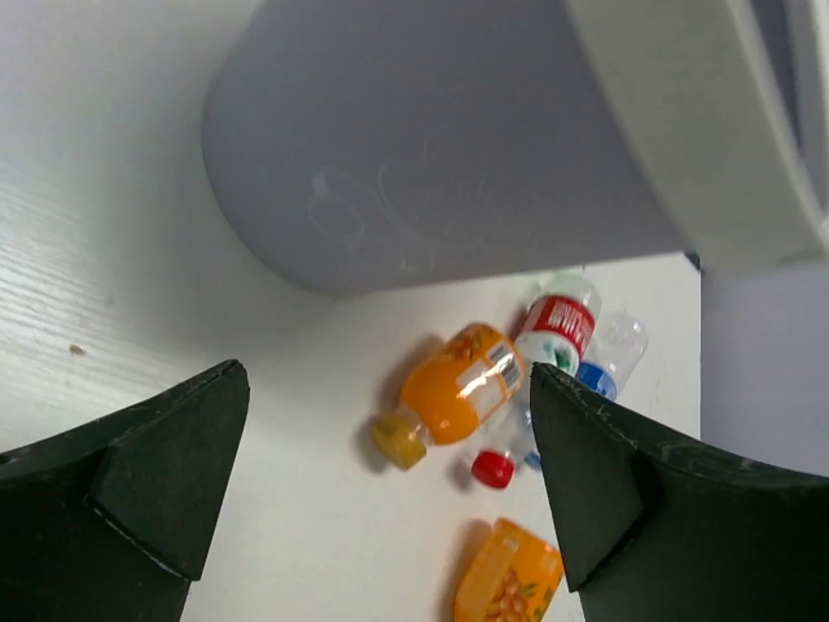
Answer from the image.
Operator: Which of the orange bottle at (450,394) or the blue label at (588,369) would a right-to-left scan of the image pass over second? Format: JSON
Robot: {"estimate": "the orange bottle"}
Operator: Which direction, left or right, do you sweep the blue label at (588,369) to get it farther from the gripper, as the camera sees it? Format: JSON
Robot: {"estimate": "right"}
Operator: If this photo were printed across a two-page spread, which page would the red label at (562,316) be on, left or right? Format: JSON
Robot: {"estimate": "right"}
